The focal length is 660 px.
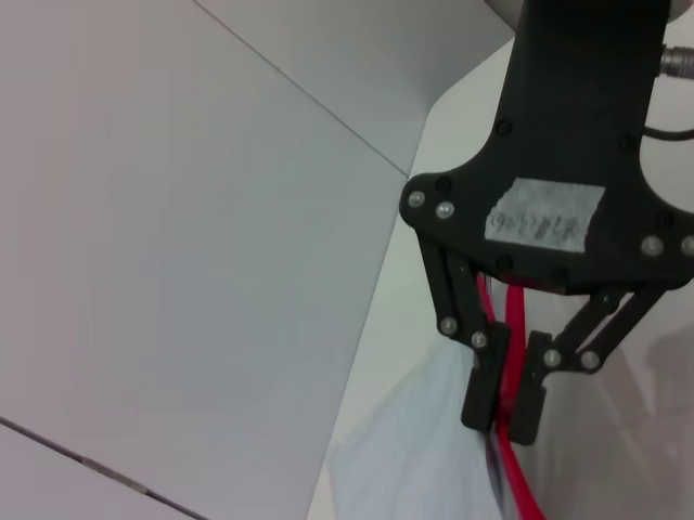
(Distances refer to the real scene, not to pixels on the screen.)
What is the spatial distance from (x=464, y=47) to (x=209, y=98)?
0.429 m

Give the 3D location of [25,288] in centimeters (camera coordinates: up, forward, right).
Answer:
(-1.6, 42.2, -19.9)

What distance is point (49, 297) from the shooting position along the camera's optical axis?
1.405ft

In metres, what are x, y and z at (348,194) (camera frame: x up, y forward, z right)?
(0.066, 0.635, 0.009)

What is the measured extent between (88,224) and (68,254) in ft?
0.089

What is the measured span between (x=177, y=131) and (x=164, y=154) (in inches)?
1.06

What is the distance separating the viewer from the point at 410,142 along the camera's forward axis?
723mm

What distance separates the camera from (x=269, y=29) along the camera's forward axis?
25.71 inches

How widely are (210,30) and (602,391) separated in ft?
1.499

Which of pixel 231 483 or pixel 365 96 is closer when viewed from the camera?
pixel 231 483

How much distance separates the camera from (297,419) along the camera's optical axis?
1.663 ft

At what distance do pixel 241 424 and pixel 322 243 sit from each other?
0.605 ft

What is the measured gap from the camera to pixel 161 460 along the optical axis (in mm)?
432

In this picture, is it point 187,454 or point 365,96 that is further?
point 365,96

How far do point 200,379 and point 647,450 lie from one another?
292 millimetres

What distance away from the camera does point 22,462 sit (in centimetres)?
38.3

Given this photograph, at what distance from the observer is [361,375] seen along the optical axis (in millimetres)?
544

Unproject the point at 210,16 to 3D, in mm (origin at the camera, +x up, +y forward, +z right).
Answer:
(227, 612, -118)

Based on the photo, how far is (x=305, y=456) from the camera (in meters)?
0.499

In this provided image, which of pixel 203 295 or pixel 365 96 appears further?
pixel 365 96

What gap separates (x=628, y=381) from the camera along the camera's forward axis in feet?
1.091
